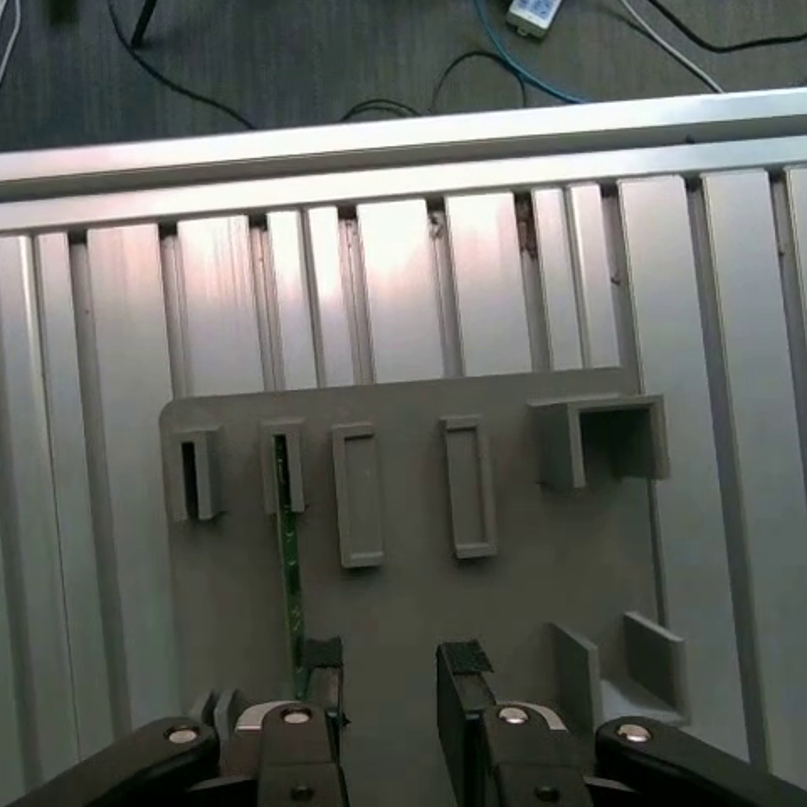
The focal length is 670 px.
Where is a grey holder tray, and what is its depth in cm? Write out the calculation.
Location: (473, 508)
Edge pixels: (176, 611), (654, 576)
Size in pixels = sqrt((654 - 176)^2 + (611 - 576)^2) = 479 px
Actual size ≈ 20.6 cm
Distance = focal length * actual size / size in pixels = 670 * 20.6 / 479 = 28.8 cm
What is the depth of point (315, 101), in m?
1.137
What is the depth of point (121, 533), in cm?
28.7
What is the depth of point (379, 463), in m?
0.284
